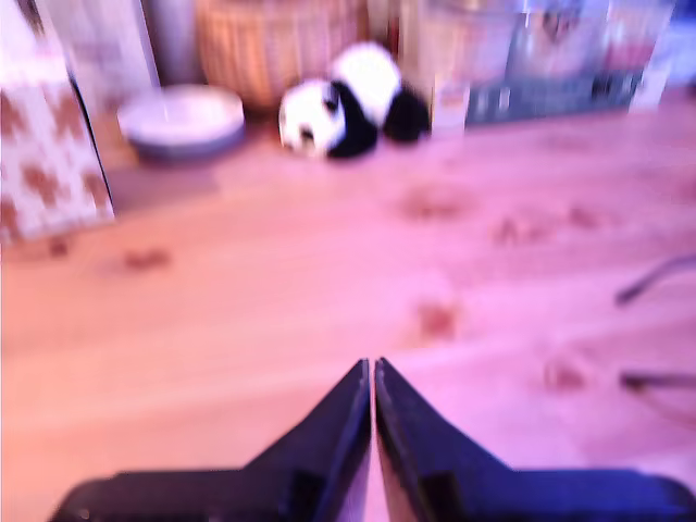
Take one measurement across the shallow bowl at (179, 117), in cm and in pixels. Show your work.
Physical span ~ 11.9 cm
Edge pixels: (120, 126), (245, 119)
Apparent span = sqrt((245 - 120)**2 + (126 - 119)**2) = 125 px
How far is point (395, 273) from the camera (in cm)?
36.1
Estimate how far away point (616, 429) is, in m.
0.265
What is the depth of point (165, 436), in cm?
25.7
